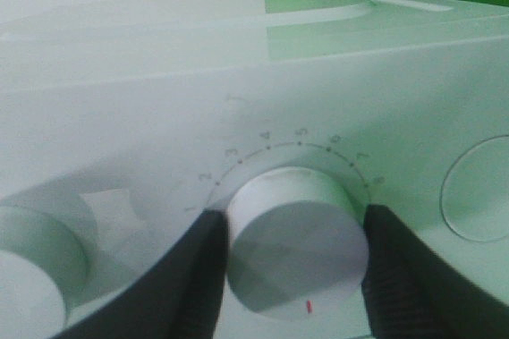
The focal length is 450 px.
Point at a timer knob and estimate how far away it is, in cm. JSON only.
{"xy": [291, 261], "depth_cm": 10.8}
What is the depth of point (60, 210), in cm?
11.0
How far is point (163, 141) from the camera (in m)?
0.11
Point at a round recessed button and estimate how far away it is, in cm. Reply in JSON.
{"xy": [496, 189], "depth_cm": 13.2}
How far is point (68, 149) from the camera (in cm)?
10.6
